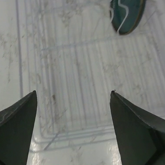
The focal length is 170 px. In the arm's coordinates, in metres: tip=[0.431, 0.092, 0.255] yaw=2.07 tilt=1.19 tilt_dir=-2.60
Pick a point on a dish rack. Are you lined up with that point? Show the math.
Dish rack: pixel (67, 54)
Spot straight below the gripper: (86, 117)
Offset right in the image ~ -0.043 m
Offset up in the image ~ 0.150 m
Image right, in the arm's axes = (cos(yaw), sin(yaw)) = (cos(2.07), sin(2.07)) = (-0.479, 0.878)
Image up, in the arm's axes = (-sin(yaw), cos(yaw)) = (-0.878, -0.479)
Move = offset right * image right + offset up * image up = -0.043 * (-0.479, 0.878) + 0.150 * (-0.878, -0.479) = (-0.111, -0.110) m
Target = tip + move = (0.431, 0.092) + (-0.111, -0.110) = (0.320, -0.018) m
Distance to move = sqrt((-0.111)**2 + (-0.110)**2) = 0.156 m
Lined up (within 0.02 m)? 0.156 >= 0.02, so no
